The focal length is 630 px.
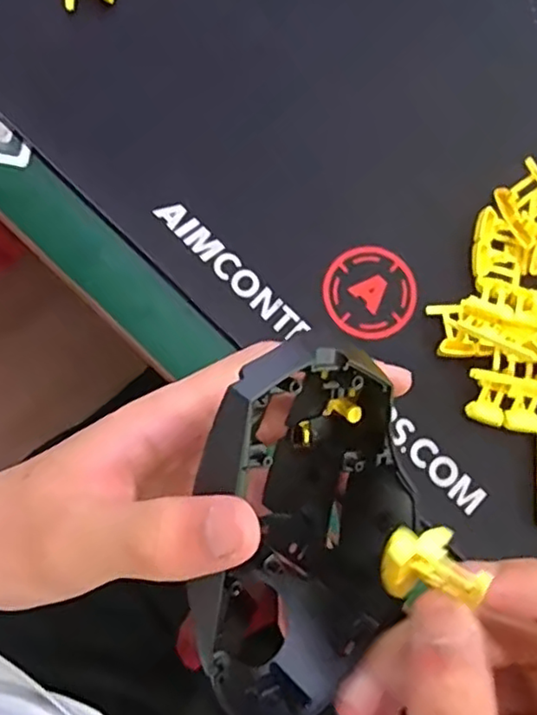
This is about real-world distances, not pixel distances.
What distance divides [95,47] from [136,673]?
0.383 m

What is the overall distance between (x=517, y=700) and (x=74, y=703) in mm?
290

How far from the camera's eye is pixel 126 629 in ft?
1.370

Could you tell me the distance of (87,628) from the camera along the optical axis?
1.355ft

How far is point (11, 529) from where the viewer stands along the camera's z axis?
0.615ft

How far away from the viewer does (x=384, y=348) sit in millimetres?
320

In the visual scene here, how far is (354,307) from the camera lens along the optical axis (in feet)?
1.059

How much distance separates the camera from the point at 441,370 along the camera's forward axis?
0.318 meters

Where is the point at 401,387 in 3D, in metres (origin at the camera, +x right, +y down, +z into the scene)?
(0.046, 0.010, 0.216)

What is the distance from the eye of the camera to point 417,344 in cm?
32.0

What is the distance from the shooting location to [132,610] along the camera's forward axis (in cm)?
42.2

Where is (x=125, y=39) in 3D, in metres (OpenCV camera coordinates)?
(-0.083, -0.186, 0.364)

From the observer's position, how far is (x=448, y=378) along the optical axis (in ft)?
1.043

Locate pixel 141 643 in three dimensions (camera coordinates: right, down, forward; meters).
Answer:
(-0.082, 0.185, 0.416)
